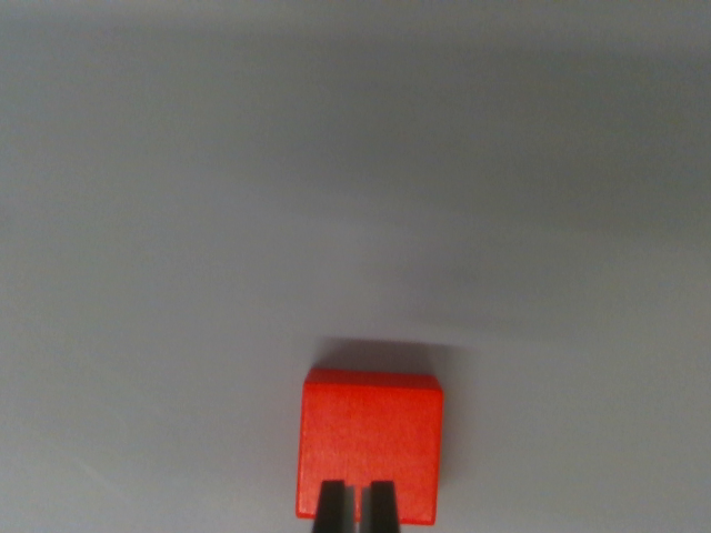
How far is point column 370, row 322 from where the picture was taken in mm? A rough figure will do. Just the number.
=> 229
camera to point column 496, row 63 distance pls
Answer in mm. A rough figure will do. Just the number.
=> 222
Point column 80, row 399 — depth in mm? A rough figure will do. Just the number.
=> 231
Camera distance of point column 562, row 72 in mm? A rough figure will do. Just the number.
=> 222
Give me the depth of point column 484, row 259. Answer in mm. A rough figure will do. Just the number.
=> 227
